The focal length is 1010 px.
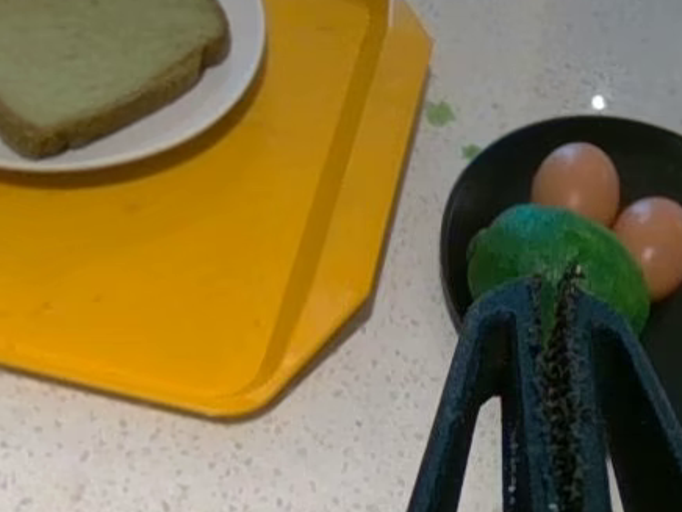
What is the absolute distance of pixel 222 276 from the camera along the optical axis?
0.471 metres

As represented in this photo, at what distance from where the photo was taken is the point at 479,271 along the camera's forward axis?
44.2cm

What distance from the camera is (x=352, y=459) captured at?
0.426 m

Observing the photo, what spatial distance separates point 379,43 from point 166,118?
0.397ft

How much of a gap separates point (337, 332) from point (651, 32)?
0.299m

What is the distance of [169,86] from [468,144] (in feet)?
0.509

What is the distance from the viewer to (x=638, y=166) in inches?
20.89

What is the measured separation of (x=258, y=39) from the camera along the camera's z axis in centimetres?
53.3

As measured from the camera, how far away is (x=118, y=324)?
1.475 ft

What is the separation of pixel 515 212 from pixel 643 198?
11.2 cm

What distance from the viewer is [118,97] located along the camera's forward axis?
49.0 centimetres

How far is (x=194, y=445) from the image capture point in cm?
42.2

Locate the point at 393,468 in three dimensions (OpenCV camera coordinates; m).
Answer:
(0.023, 0.092, 0.427)

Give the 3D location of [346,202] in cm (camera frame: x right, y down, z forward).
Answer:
(0.3, -2.4, 47.0)
